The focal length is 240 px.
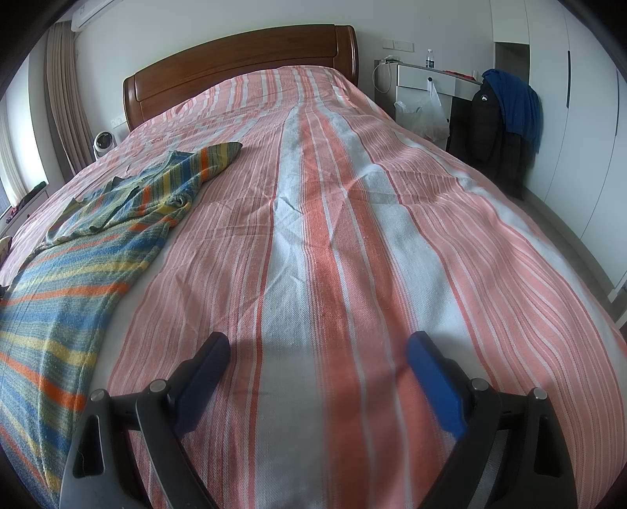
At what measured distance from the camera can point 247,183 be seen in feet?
0.768

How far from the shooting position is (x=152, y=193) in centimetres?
22.9

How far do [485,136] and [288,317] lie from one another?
1.738m

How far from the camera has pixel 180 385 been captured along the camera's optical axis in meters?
0.065

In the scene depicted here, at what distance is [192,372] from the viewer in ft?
0.240

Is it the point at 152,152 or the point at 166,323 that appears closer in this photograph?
the point at 166,323

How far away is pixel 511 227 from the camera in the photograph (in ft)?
0.489

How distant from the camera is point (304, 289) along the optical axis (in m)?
0.129

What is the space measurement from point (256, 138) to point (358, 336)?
373 millimetres

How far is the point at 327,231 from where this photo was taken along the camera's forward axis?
0.535 feet

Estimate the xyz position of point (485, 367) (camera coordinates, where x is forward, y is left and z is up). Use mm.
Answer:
(83, -76, -44)

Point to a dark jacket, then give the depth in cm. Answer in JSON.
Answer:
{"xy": [493, 124], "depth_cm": 103.6}

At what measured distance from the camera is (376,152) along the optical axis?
0.888 ft

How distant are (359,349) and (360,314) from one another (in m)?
0.018

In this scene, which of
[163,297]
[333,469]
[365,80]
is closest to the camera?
[333,469]

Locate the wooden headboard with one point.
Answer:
[242,59]

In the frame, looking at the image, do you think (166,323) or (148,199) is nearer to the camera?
(166,323)

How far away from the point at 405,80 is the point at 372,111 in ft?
1.860

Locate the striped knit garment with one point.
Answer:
(98, 242)

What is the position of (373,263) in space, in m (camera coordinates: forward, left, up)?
(0.137, -0.032, 0.003)
